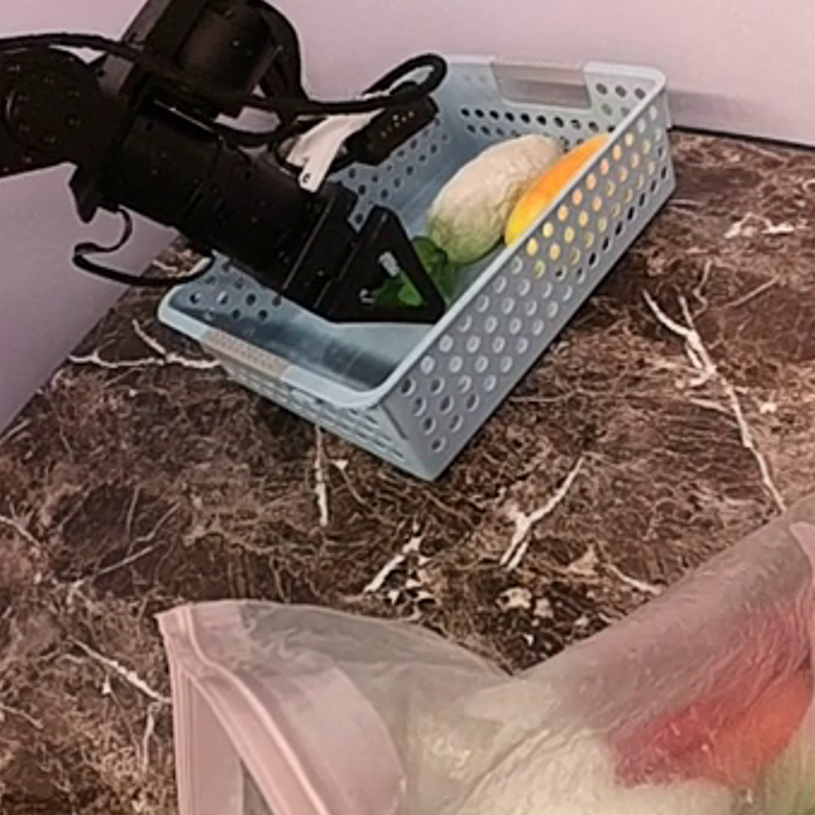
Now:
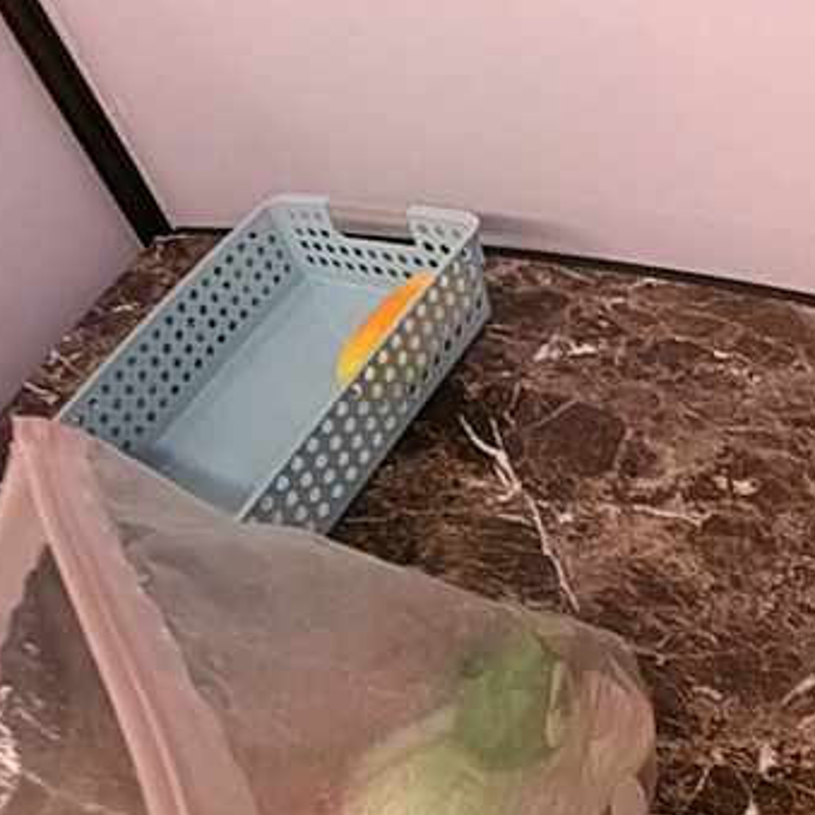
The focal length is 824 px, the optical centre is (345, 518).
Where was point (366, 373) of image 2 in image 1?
[544, 229]
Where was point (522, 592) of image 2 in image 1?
[720, 488]
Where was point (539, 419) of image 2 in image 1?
[734, 299]
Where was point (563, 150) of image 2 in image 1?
[754, 14]
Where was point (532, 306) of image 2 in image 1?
[720, 182]
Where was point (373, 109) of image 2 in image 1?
out of view
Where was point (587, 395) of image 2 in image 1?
[787, 276]
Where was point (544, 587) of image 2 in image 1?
[745, 484]
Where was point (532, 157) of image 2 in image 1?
[718, 22]
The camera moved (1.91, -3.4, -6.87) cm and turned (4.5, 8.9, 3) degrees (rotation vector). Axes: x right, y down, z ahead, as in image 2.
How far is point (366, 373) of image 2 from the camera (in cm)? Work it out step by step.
In image 1: (544, 229)
Lens distortion: too large to triangulate
Depth ≈ 48.9 cm
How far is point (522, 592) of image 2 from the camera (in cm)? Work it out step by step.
In image 1: (720, 488)
Lens distortion: too large to triangulate
Depth ≈ 45.3 cm
